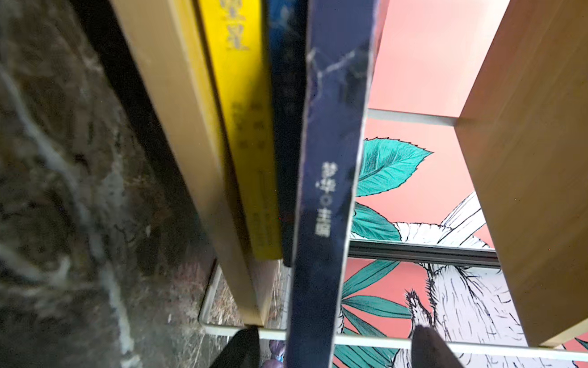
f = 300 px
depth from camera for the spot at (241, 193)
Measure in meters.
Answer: The estimated depth of the spot at (241, 193) from the camera is 0.098 meters.
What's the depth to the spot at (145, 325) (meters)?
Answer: The spot at (145, 325) has a depth from the camera of 0.130 meters.
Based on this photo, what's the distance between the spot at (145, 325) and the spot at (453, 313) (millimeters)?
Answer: Measured in 3D, the distance from the spot at (145, 325) to the spot at (453, 313) is 721 millimeters.
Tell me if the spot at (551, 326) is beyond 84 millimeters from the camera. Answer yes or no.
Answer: Yes
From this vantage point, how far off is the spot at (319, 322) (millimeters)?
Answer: The estimated depth of the spot at (319, 322) from the camera is 72 millimeters.
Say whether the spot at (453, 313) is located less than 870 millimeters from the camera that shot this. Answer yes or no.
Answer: Yes
